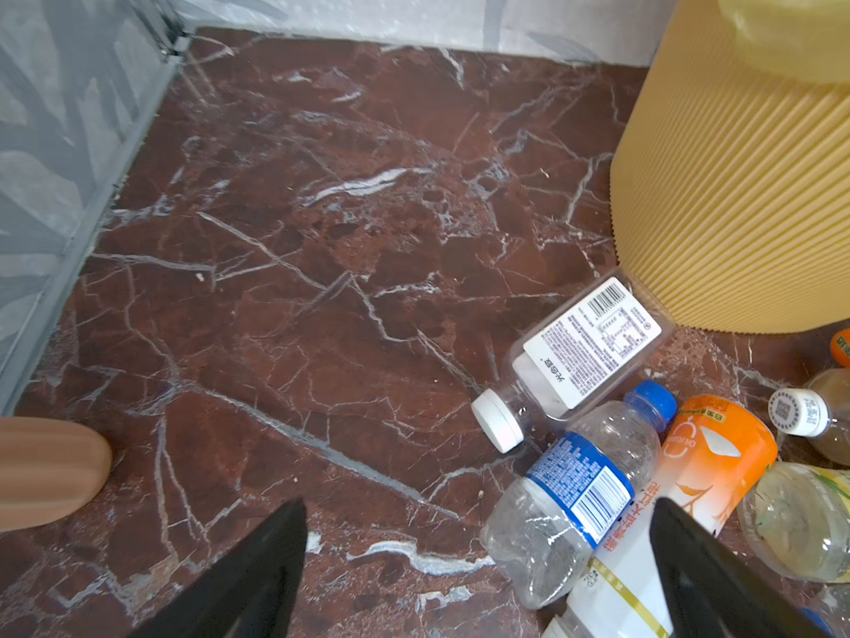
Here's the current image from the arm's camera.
Query: Would a 1 inch gap between the fingers be too small for the white label at 605,328? Yes or no?
Result: Yes.
Query: which way does the white label at 605,328 move in the image to get to the blue-capped bottle at 555,512, up or down?
Result: Down.
Query: Which horizontal direction should the white label at 605,328 be moved so that it is in the centre of the image, not off to one side?
Result: Left.
